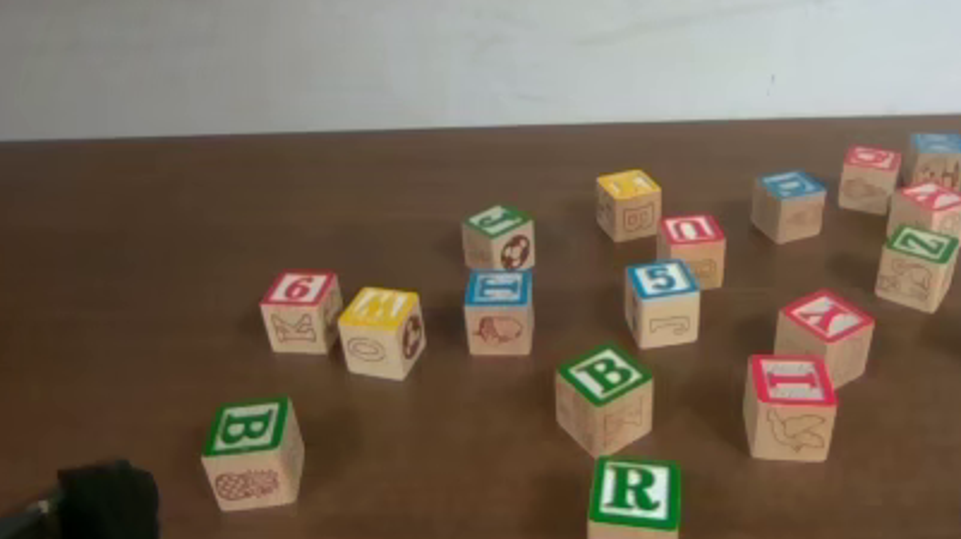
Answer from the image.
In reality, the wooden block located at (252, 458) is thirty-seven millimetres wide.
